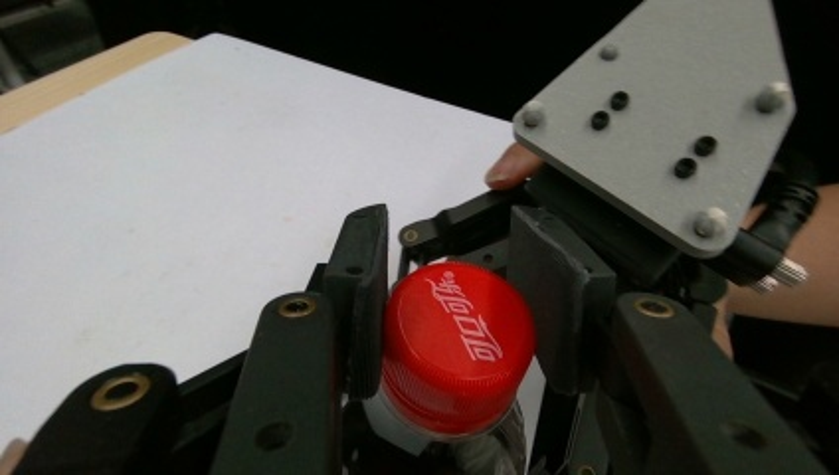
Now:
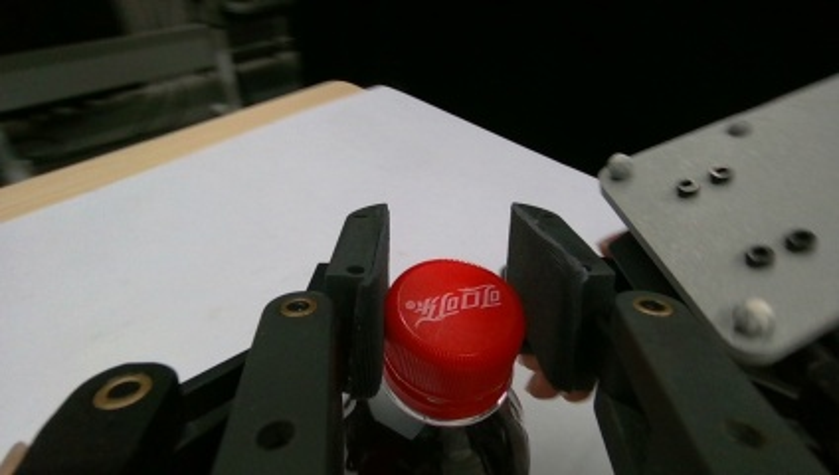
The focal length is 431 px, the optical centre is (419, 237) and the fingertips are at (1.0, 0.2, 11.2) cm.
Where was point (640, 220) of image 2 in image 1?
[571, 160]
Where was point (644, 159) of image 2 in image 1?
[547, 100]
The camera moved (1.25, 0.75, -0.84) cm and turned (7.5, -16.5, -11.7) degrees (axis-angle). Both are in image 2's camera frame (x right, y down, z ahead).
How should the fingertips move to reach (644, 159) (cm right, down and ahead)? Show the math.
Same point in image 1: (547, 100)
Lens distortion: small
Without the rotation = (547, 100) rotated by (-7.5, 16.5, 11.7) degrees = (716, 190)
Disparity in x = 716 − 644 = 72 px
Pixels from centre = 716 − 419 = 297 px
Depth = (focal length × move right − pixels from centre × move ahead) ÷ disparity = (431 × 1.25 − 297 × (-0.84)) ÷ 72 = (538.75 − (-249.48)) ÷ 72 = 788.23 ÷ 72 = 10.9 cm
Right of the camera = (x − centre x) × depth ÷ focal length = (644 − 419) × 10.9 ÷ 431 = 5.7 cm
Down from the camera = (y − centre y) × depth ÷ focal length = (159 − 237) × 10.9 ÷ 431 = -2.0 cm
Offset = (right, down, depth) − fingertips = (5.7, -2.0, 10.9) − (1.0, 0.2, 11.2) = (4.7, -2.2, -0.3) cm
Between the fingers? no
